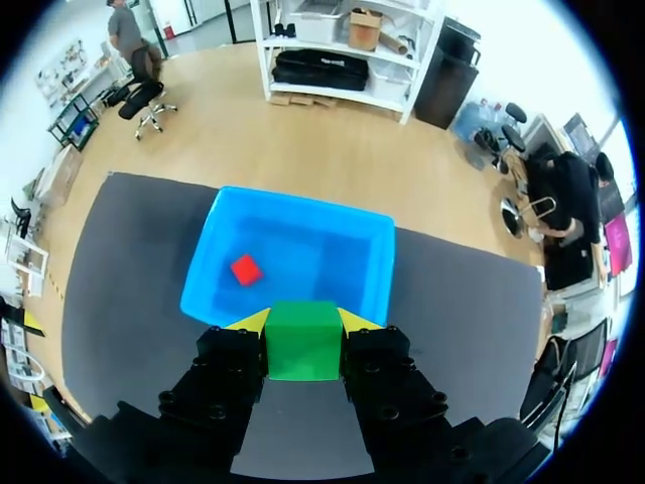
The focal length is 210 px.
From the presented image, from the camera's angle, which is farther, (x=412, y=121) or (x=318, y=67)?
(x=412, y=121)

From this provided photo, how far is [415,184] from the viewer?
1214 millimetres

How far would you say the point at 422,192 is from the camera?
1.196m

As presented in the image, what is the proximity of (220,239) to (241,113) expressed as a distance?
5.245 ft

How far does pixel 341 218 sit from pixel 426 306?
0.616 ft

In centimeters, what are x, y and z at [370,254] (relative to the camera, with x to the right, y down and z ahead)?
(8.5, 2.8, 29.7)

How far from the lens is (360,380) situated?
0.060 m

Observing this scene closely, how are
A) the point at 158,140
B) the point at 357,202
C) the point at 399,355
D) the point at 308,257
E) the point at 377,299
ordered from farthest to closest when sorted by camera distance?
1. the point at 158,140
2. the point at 357,202
3. the point at 308,257
4. the point at 377,299
5. the point at 399,355

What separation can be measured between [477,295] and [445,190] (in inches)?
46.86

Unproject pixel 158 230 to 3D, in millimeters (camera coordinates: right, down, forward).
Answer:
(-274, -8, 315)

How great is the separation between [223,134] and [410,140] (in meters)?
1.388

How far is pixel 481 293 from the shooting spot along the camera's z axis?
277 millimetres

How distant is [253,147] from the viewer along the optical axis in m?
1.312

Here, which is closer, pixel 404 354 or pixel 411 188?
pixel 404 354

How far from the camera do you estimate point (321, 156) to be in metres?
1.275

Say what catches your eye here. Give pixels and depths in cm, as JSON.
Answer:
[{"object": "green cube", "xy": [303, 348], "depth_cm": 8.9}]

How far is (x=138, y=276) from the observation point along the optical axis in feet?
0.922

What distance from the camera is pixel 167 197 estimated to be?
0.339m
